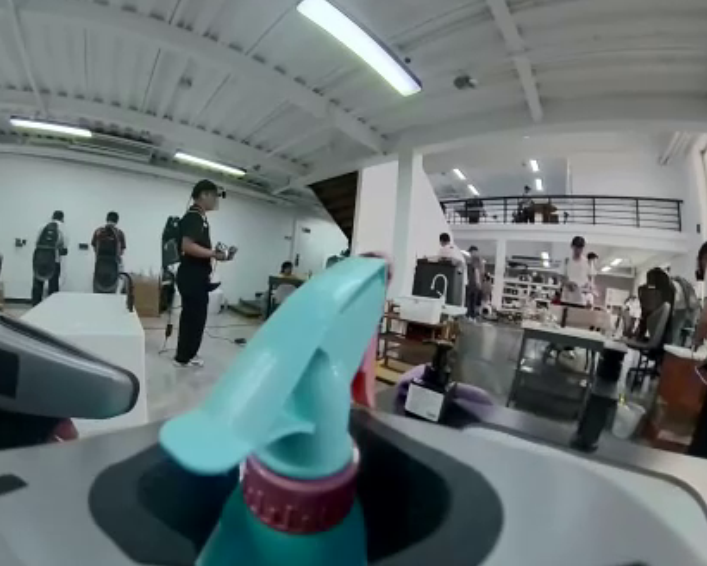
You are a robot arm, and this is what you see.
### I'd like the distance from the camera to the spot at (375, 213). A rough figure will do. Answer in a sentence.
The z-distance from the camera to the spot at (375, 213) is 13 feet.

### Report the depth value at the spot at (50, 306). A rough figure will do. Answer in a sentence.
In camera coordinates, the spot at (50, 306) has a depth of 4 feet.

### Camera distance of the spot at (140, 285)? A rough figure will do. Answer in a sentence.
In camera coordinates, the spot at (140, 285) has a depth of 11 feet.

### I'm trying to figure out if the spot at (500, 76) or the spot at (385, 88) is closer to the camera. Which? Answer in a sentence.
Between the spot at (500, 76) and the spot at (385, 88), the one more in the foreground is the spot at (500, 76).

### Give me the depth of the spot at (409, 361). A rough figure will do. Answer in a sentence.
Measured from the camera, the spot at (409, 361) is 10 feet away.

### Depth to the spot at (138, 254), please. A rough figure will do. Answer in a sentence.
The image puts the spot at (138, 254) at a depth of 12 feet.

